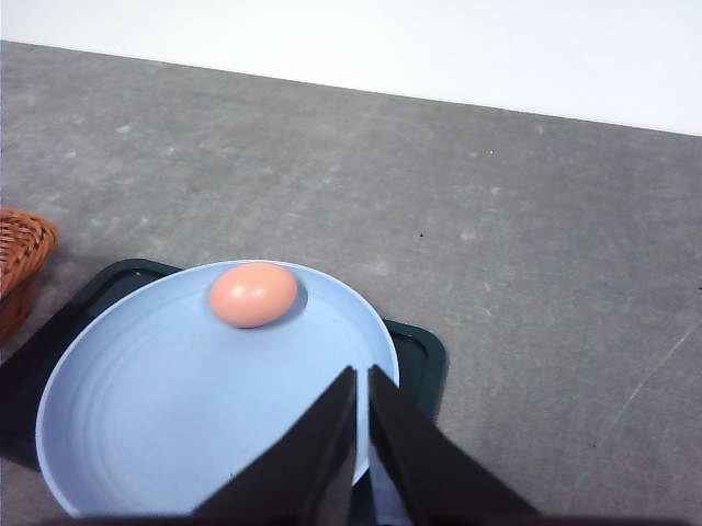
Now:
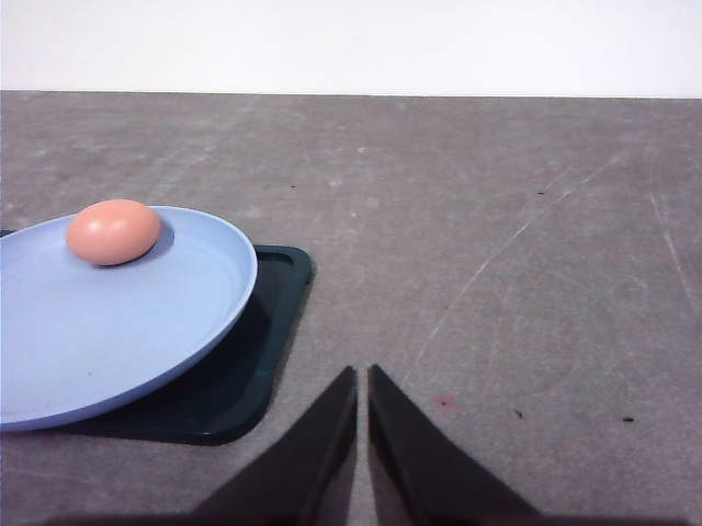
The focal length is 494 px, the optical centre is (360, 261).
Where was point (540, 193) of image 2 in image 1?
[701, 288]
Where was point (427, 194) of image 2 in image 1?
[570, 269]
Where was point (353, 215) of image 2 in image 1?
[487, 288]
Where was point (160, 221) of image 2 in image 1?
[296, 286]
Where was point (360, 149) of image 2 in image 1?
[493, 190]
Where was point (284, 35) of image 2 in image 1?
[422, 36]
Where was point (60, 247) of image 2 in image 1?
[200, 299]
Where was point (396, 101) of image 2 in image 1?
[533, 121]
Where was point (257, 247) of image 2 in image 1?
[389, 325]
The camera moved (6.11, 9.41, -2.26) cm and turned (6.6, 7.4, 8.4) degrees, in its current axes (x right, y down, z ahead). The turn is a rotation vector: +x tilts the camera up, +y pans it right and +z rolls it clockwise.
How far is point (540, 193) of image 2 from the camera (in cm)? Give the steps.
Same point in image 1: (701, 288)
Lens distortion: small
Corrected for the turn = (701, 288) rotated by (-6.6, -7.4, -8.4) degrees = (620, 299)
Disparity in y = 299 - 193 = 106 px
Pixels from centre = 299 - 261 = 38 px
Depth = (focal length * move down - pixels from centre * move ahead) / disparity = (494 * 9.41 - 38 * (-2.26)) / 106 = (4648.54 - (-85.88)) / 106 = 4734.42 / 106 = 44.7 cm
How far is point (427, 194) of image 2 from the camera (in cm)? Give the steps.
Same point in image 1: (570, 269)
Lens distortion: small
Corrected for the turn = (570, 269) rotated by (-6.6, -7.4, -8.4) degrees = (502, 299)
Disparity in y = 299 - 194 = 105 px
Pixels from centre = 299 - 261 = 38 px
Depth = (focal length * move down - pixels from centre * move ahead) / disparity = (494 * 9.41 - 38 * (-2.26)) / 105 = (4648.54 - (-85.88)) / 105 = 4734.42 / 105 = 45.1 cm
